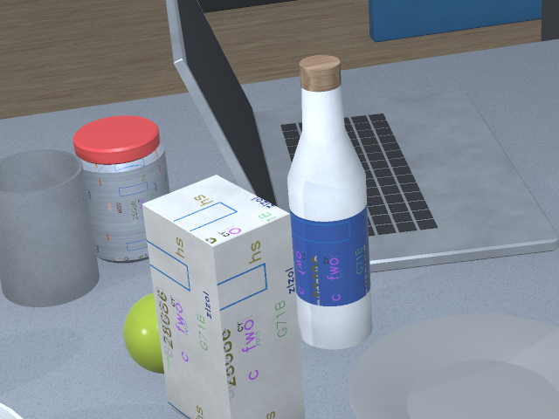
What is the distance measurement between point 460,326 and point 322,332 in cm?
10.8

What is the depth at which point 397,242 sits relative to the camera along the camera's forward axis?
1.175m

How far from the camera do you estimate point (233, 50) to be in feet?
11.814

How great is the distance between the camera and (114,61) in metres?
3.587

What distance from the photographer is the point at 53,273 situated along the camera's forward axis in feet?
3.701

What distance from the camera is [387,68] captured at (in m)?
1.573

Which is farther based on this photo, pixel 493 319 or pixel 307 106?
pixel 493 319

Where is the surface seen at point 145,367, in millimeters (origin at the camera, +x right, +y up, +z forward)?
(-103, -122, 1024)

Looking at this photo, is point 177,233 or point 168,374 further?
point 168,374

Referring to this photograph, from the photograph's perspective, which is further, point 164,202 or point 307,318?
point 307,318

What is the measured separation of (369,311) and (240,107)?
1.104ft

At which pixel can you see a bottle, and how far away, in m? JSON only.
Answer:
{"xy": [328, 216], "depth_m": 0.998}

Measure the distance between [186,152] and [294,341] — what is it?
1.649ft

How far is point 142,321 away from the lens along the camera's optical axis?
100.9 cm

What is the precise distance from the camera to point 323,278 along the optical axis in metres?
1.023

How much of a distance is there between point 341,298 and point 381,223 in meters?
0.189

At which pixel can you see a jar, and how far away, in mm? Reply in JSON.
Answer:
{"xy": [121, 182], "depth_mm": 1156}

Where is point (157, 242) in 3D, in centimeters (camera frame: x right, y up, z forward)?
(-8.4, -2.3, 92.1)

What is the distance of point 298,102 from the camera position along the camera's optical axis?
1501 mm
